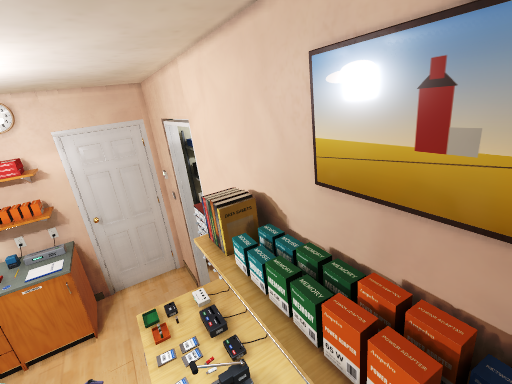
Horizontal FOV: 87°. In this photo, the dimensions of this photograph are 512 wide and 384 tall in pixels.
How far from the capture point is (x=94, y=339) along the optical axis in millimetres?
2782

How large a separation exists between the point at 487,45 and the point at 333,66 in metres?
0.322

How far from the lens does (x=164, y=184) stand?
3.441m

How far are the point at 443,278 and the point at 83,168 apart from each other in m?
3.342

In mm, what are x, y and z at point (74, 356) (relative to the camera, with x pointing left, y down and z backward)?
(1754, 1589, -2613)

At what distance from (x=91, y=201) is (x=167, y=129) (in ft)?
4.339

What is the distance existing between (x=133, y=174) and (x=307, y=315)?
3058mm

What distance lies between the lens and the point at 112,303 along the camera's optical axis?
10.752 ft

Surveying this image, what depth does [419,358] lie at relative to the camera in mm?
476

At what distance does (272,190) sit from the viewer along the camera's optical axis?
45.04 inches

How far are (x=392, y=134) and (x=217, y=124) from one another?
1034 mm

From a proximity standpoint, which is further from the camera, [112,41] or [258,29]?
[112,41]

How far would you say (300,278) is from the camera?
2.450 ft

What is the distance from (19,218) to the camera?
8.491ft

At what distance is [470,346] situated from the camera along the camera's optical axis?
1.684ft

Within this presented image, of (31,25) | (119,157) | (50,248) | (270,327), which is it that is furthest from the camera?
(119,157)

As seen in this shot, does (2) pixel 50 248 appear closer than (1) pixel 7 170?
No

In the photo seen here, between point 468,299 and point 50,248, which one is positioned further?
point 50,248

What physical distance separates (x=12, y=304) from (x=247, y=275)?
2.551 m

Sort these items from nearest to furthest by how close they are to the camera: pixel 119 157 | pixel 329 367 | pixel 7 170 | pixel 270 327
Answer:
pixel 329 367 < pixel 270 327 < pixel 7 170 < pixel 119 157

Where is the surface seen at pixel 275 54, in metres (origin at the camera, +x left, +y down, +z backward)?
(-0.064, -0.451, -0.887)

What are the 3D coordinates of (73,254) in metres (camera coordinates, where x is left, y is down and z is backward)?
(1.942, 0.665, -2.878)

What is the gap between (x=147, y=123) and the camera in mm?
3176
